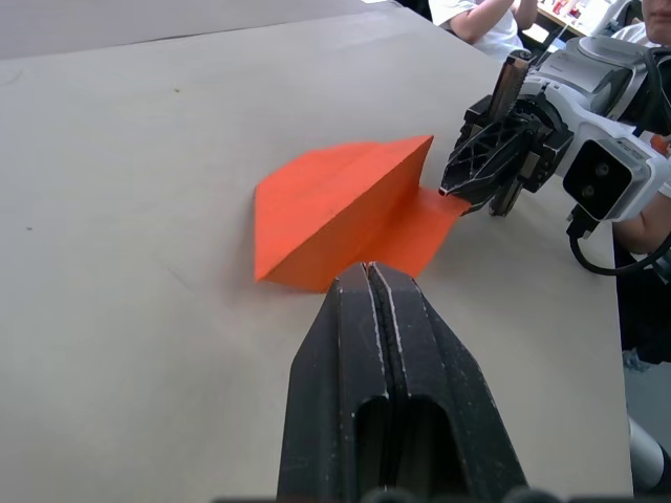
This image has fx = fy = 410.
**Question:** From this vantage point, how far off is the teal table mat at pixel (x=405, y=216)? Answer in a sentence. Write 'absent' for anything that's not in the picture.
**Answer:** absent

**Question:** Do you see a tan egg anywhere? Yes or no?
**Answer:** no

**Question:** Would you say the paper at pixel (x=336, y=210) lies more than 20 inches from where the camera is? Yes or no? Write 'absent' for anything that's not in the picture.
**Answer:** no

